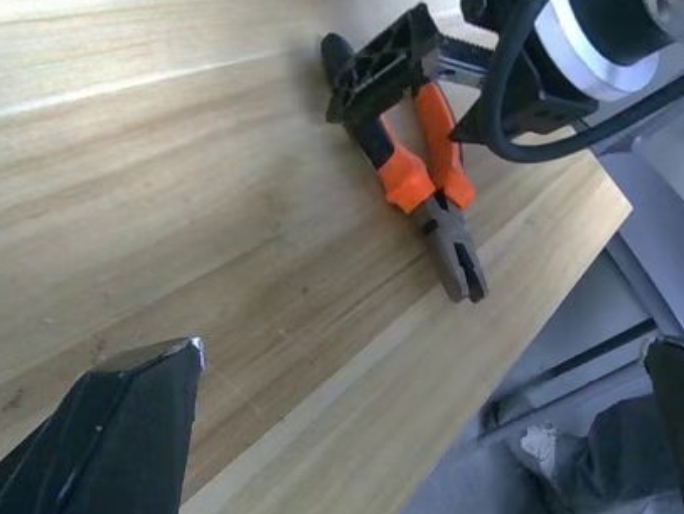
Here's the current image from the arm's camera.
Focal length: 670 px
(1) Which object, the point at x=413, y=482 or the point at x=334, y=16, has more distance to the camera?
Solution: the point at x=334, y=16
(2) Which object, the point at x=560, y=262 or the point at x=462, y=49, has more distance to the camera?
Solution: the point at x=560, y=262
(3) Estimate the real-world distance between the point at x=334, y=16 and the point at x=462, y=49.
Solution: roughly 14.5 cm
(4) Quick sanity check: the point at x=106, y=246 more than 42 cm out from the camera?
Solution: nope
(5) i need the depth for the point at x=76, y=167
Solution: roughly 23.2 cm
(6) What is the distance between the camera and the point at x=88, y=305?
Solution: roughly 21.0 cm
